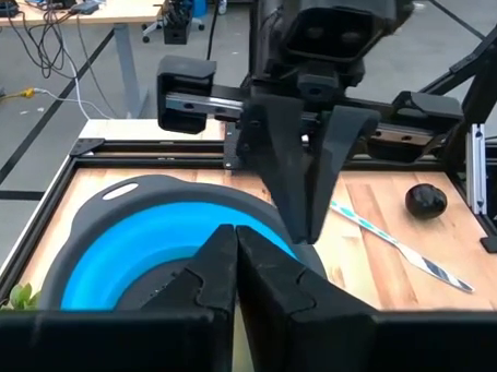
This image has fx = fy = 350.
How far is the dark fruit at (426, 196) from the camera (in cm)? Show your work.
True size ~ 5.4 cm
Edge pixels: (426, 184), (426, 218)
Size in the image = 218 - 184 = 34 px
Distance from the camera = focal length * true size / size in the image = 350 * 5.4 / 34 = 55.6 cm
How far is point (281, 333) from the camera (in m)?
0.064
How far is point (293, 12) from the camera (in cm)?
18.2
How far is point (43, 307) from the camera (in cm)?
23.5
